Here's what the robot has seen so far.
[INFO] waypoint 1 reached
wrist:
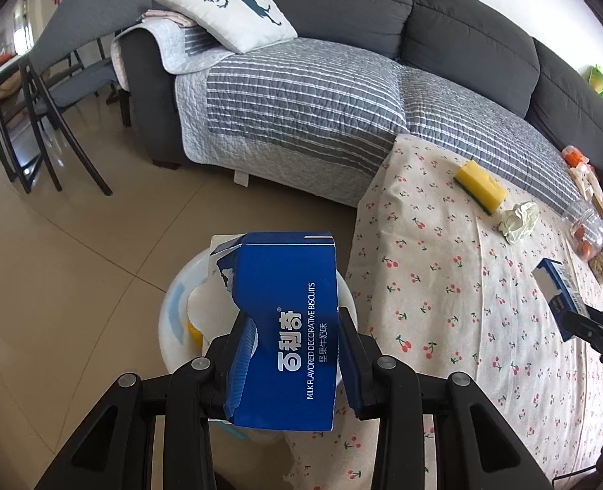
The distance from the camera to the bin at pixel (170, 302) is 214 mm.
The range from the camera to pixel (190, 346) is 233 mm.
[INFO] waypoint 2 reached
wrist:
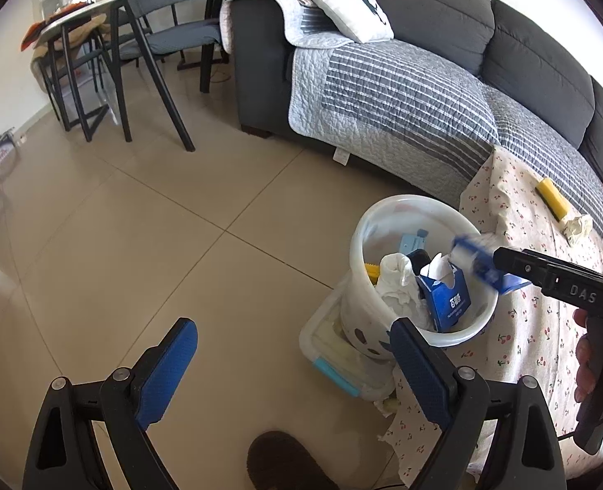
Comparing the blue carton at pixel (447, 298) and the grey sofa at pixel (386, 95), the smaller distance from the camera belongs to the blue carton.
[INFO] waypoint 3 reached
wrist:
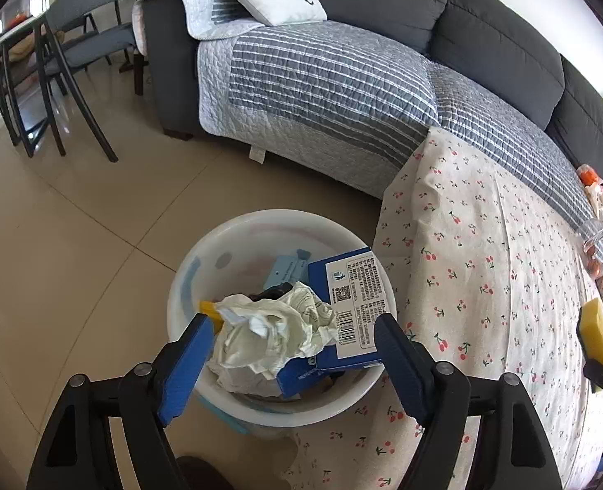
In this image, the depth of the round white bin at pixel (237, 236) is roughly 229 mm.
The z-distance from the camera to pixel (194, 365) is 80 mm.
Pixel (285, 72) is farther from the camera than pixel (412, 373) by 349 mm.
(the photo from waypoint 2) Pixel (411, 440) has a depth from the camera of 233 mm.
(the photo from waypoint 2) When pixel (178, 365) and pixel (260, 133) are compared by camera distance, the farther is pixel (260, 133).
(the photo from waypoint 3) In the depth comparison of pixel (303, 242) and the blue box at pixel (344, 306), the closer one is the blue box at pixel (344, 306).
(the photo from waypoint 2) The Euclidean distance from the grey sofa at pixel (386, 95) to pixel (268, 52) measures 338 mm.
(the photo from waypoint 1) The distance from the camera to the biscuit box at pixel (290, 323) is 106 mm.
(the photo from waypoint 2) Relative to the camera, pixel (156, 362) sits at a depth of 69 mm.
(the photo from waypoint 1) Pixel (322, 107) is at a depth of 440 mm.
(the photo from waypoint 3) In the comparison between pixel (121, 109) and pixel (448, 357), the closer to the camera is pixel (448, 357).
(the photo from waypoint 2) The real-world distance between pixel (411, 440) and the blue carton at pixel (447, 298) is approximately 200 mm.
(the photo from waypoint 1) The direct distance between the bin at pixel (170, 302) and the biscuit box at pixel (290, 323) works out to 162 mm.
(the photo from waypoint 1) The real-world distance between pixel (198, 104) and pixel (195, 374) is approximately 606 mm.
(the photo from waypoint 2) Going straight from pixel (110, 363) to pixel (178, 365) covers 504 mm.
